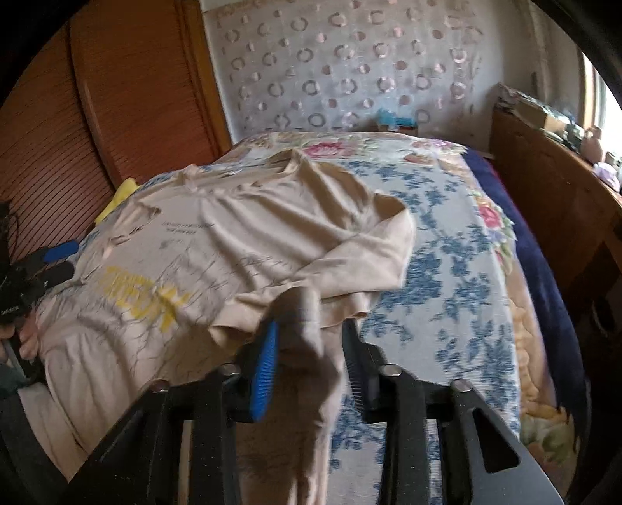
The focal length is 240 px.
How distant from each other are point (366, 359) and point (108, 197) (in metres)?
1.108

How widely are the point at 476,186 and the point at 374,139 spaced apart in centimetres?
63.5

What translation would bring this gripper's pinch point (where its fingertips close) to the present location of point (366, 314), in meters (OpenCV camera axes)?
(0.039, -0.003, 0.038)

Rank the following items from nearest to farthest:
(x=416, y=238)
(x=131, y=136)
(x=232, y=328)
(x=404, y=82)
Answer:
(x=232, y=328) → (x=416, y=238) → (x=131, y=136) → (x=404, y=82)

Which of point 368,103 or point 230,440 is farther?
point 368,103

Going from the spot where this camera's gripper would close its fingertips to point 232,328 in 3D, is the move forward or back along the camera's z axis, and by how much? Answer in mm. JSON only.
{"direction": "forward", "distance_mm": 30}

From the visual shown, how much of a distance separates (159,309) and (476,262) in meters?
0.309

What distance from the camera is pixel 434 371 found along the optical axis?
0.451ft

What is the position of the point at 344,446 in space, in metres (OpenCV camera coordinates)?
(0.021, 0.105, 0.113)

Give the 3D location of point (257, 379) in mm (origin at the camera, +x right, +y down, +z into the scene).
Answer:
(-17, 37, 73)

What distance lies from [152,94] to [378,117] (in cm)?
163.0

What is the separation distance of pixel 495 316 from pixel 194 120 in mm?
1468

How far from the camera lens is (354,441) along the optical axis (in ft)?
0.373

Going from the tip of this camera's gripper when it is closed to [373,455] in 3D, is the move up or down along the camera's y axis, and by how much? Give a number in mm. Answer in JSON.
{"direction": "down", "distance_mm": 72}

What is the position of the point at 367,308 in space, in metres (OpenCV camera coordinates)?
(0.041, 0.030, 0.168)

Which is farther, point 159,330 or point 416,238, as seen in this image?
point 416,238

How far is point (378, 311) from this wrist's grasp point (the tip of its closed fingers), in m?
0.069

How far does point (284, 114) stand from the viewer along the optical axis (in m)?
1.857

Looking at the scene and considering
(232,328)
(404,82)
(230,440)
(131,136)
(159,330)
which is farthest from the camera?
(404,82)

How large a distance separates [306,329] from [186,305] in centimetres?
13.7

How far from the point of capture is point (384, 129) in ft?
5.131

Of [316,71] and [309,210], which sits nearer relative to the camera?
[309,210]

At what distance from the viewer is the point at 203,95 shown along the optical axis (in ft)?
3.400

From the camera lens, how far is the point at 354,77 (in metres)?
1.474

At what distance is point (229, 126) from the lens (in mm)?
2049

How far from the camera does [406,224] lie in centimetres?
21.2

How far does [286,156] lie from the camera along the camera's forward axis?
0.349 metres
